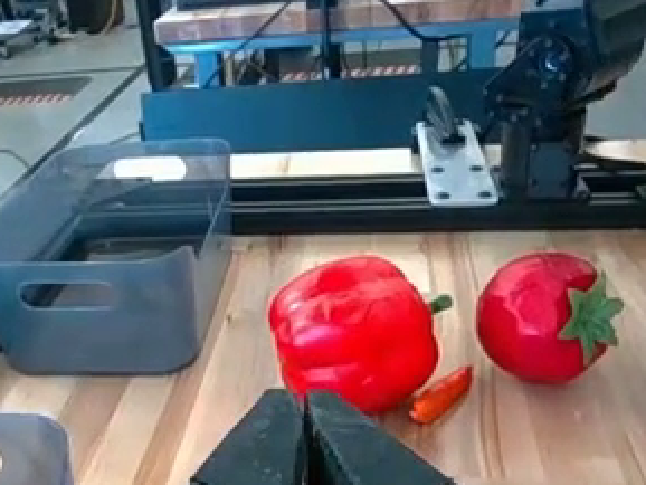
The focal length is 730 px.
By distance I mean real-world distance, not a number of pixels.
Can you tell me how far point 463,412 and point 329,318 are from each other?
90mm

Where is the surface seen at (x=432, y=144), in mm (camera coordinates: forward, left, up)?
(666, -95, 86)

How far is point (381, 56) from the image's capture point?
1.621 meters

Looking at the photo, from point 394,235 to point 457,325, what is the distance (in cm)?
13.1

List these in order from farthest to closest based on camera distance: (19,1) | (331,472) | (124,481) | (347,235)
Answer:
(19,1) > (347,235) > (124,481) > (331,472)

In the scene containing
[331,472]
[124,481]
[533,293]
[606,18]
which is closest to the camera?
[331,472]

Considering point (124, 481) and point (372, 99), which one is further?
point (372, 99)

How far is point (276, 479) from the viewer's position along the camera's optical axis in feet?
0.237

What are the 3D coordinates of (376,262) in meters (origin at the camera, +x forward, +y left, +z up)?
(0.381, -0.027, -0.011)

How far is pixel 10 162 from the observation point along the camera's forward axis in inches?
131.58

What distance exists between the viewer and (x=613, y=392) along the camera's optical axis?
1.287 ft

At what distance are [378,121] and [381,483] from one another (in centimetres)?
127.2

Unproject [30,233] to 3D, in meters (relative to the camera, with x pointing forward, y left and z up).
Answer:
(0.493, 0.206, 0.007)

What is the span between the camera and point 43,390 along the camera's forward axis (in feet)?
1.342

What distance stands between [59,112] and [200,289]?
12.335 ft

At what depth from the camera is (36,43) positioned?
5.196 meters

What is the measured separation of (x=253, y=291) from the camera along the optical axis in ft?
1.648

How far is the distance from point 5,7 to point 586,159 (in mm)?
5256

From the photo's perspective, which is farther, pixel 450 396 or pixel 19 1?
pixel 19 1

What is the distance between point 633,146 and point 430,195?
0.222 metres

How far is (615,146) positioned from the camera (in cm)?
68.0

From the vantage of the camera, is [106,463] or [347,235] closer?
[106,463]

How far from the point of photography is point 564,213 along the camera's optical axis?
0.556 m
